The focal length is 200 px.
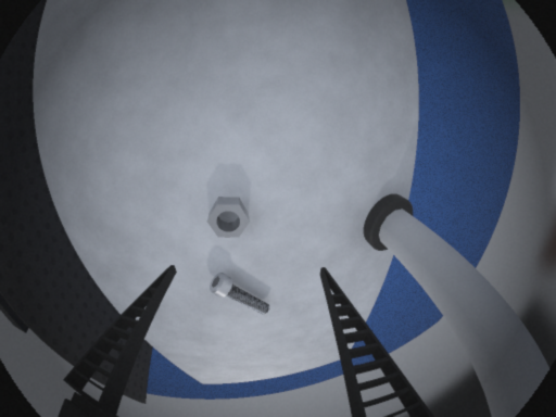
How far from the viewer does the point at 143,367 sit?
45.8cm

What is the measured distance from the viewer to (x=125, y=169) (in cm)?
16.5

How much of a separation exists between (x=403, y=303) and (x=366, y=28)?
2.64 m

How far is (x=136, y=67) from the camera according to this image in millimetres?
123

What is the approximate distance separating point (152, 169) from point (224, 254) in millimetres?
133

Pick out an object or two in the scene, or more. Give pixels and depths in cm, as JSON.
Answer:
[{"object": "nut", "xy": [225, 226], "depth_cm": 20.9}, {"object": "bolt", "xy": [237, 293], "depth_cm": 24.2}]

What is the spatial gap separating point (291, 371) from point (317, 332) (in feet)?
0.98

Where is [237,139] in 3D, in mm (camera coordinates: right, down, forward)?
(-40, -68, 182)

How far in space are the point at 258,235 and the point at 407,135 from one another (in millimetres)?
242

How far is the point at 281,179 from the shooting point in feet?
0.69

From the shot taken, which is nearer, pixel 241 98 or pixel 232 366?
pixel 241 98

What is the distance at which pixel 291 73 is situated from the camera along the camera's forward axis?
16.2 cm

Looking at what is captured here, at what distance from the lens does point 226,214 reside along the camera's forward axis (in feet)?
0.70

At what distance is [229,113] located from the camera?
169mm

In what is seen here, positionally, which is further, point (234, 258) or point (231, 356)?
point (231, 356)

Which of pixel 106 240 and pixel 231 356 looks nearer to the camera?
pixel 106 240

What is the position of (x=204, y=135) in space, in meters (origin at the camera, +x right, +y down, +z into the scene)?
(-0.071, -0.071, 0.173)

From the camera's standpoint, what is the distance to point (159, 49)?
12.1 centimetres
